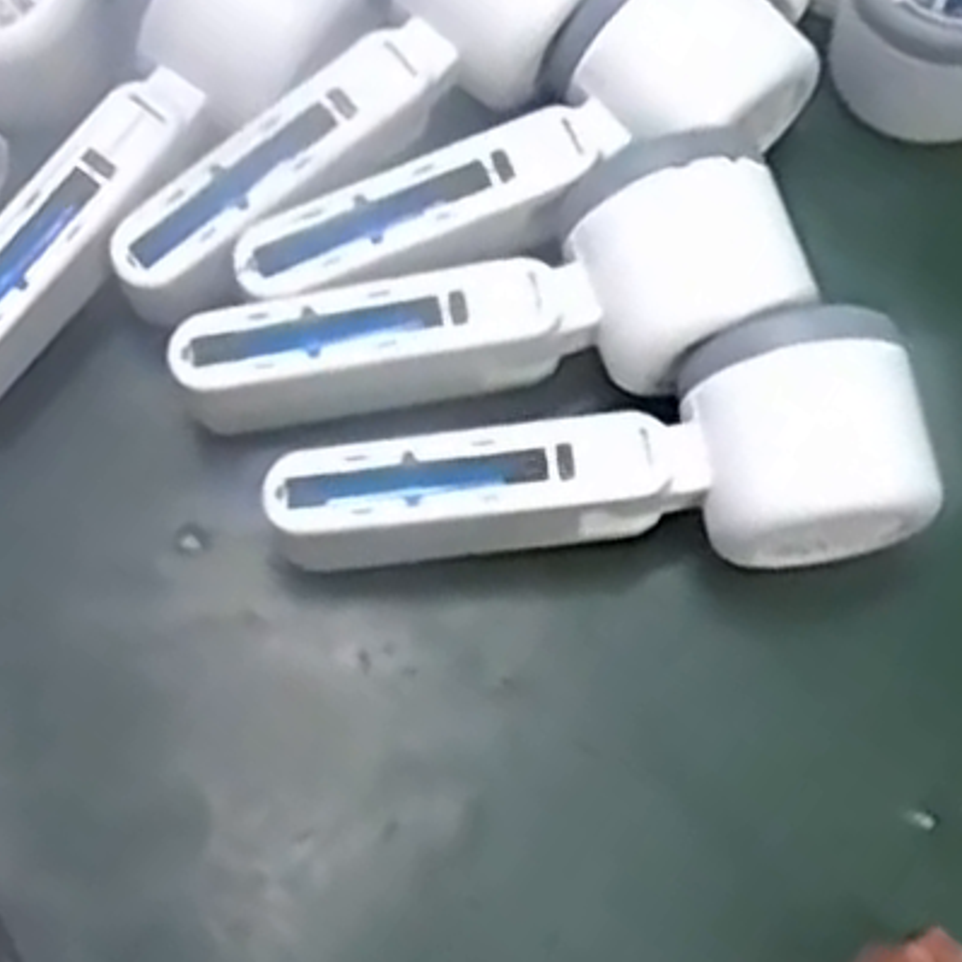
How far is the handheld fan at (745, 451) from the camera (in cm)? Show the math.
Endpoints: (286, 562), (918, 391)
Physical size: about 16.9 cm
Apparent size = sqrt((918 - 286)^2 + (562 - 391)^2) = 655 px
Focal length: about 1640 px
Distance from the camera = focal length * physical size / apparent size = 1640 * 16.9 / 655 = 42.3 cm
